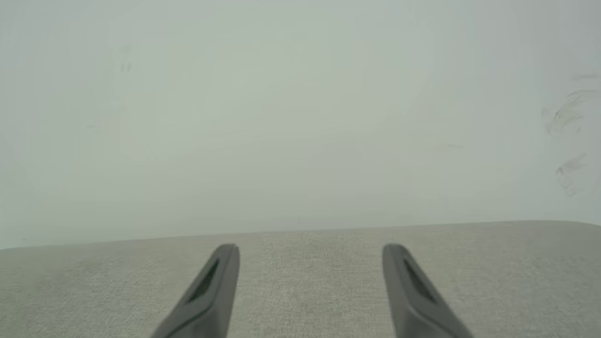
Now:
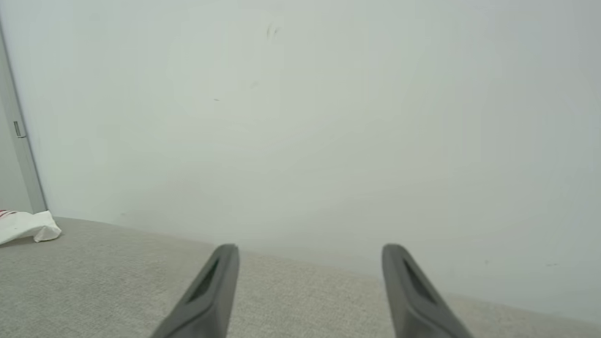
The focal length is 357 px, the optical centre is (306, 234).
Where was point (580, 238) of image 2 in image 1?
[368, 181]
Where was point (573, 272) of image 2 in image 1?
[370, 203]
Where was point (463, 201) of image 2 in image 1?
[294, 171]
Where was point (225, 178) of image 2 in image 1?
[115, 188]
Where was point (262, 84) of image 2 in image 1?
[128, 110]
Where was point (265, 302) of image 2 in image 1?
[167, 262]
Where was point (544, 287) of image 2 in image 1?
[357, 217]
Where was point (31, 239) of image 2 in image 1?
out of view
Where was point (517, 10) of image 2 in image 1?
[293, 42]
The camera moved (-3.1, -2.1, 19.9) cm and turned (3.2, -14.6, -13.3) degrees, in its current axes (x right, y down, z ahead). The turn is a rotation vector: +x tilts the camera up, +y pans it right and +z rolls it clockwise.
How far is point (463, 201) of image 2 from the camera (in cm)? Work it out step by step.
In image 1: (294, 171)
Lens distortion: small
Without the rotation = (294, 171) rotated by (-3.2, 14.6, 13.3) degrees = (398, 199)
Parallax in x = 398 - 463 = -65 px
Pixels from centre = 398 - 306 = 92 px
Depth = (focal length * move right - pixels from centre * move ahead) / parallax = (357 * (-3.1) - 92 * 19.9) / (-65) = (-1106.7 - 1830.8) / (-65) = -2937.5 / (-65) = 45.2 cm
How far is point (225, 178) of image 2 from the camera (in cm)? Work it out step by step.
In image 1: (115, 188)
Lens distortion: small
Without the rotation = (115, 188) rotated by (-3.2, 14.6, 13.3) degrees = (232, 183)
Parallax in x = 232 - 225 = 7 px, too small to triangulate
Estimated depth ≈ 60.7 cm
